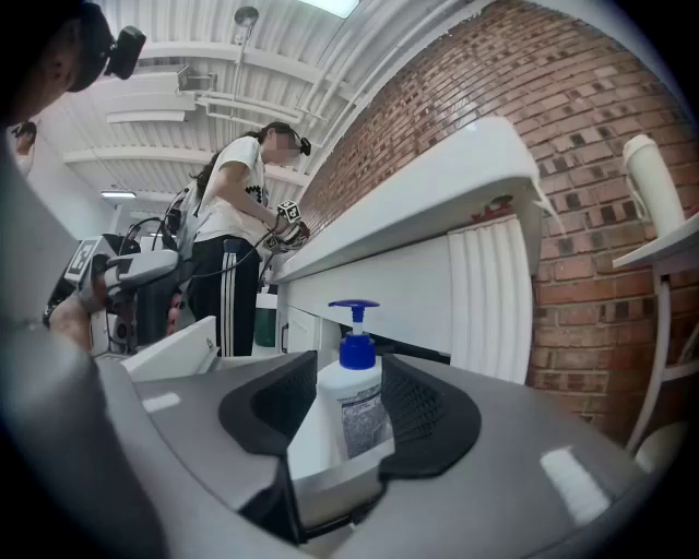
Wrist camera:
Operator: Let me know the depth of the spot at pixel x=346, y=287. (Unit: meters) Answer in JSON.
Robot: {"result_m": 0.238}
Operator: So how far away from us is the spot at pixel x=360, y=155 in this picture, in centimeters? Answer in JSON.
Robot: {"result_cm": 118.4}
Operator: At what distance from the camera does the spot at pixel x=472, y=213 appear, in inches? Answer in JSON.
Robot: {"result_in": 3.5}
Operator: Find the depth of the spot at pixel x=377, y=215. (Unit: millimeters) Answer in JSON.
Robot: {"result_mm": 137}
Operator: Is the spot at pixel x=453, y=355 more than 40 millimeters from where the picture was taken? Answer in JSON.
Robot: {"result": true}
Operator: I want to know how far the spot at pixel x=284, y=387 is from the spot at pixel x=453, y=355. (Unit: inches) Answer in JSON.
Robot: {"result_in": 4.4}
